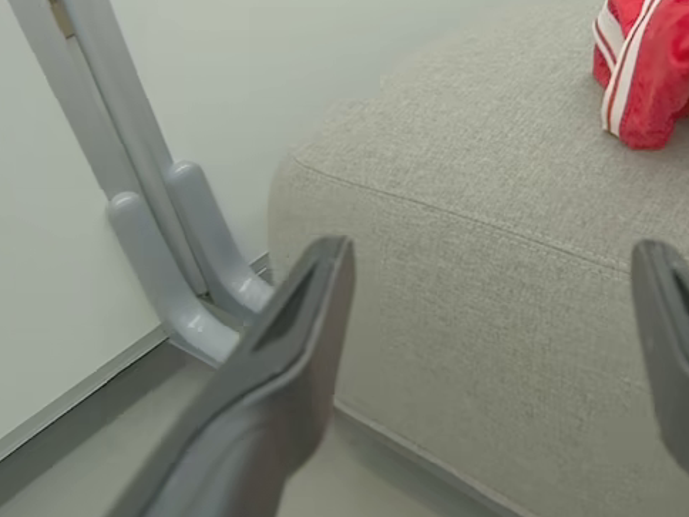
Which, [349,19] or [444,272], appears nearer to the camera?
[444,272]

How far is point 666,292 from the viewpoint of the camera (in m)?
0.085

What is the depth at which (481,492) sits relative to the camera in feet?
1.658

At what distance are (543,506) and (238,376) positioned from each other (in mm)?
421

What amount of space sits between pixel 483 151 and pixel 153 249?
452mm

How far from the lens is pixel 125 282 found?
78.2cm

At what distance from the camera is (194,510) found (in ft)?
0.221

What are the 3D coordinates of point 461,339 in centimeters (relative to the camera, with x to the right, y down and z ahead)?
(7.2, 4.9, 42.2)

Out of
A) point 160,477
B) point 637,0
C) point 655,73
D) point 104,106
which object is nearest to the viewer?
point 160,477

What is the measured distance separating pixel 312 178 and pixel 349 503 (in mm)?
319

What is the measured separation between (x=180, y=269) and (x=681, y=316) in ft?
2.492

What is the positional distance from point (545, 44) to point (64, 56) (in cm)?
43.7

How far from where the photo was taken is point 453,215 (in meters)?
0.418

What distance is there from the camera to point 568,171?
38.9 centimetres

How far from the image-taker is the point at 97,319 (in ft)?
2.541

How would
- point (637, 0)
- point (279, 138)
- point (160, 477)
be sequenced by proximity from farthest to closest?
point (279, 138) > point (637, 0) > point (160, 477)

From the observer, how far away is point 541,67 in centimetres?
48.2

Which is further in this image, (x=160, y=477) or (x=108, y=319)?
(x=108, y=319)

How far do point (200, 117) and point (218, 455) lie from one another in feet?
2.440

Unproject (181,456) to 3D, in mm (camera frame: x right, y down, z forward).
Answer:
(-15, 19, 73)

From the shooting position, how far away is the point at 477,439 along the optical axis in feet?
1.516

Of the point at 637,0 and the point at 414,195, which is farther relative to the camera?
the point at 414,195

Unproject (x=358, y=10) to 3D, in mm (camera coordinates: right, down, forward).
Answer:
(18, -316, 884)
